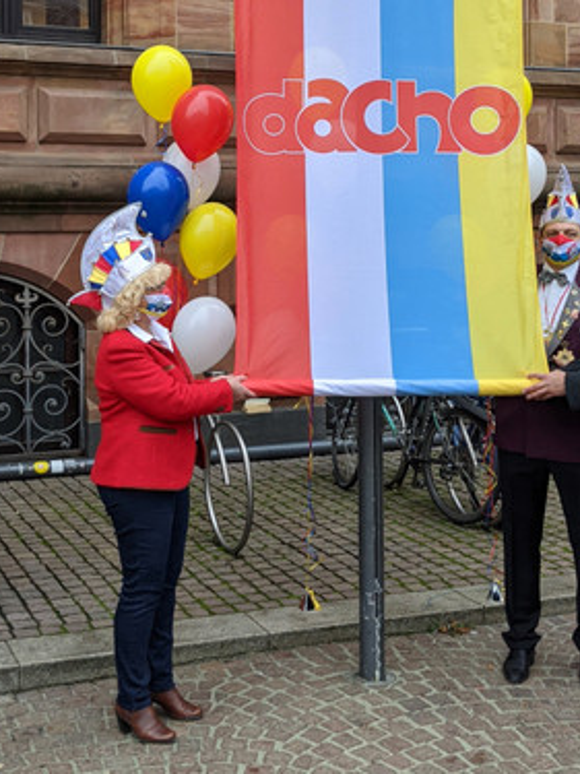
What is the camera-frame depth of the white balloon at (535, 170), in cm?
616.0
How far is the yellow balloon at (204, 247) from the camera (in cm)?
625.4
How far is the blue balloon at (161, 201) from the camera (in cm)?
608.2
